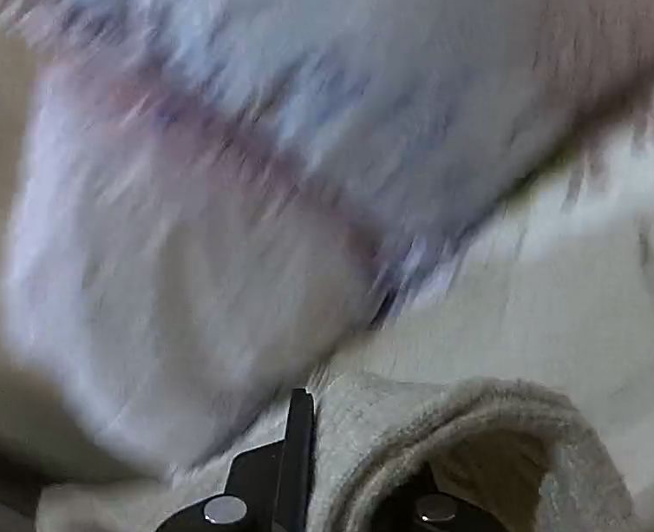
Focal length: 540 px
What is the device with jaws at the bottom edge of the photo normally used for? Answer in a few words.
Gripping and picking things up
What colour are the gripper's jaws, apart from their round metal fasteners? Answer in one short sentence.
The gripper's jaws are black.
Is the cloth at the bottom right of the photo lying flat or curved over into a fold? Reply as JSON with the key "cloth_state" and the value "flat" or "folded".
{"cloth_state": "folded"}
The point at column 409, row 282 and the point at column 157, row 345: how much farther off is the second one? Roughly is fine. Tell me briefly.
It's 3 inches farther away.
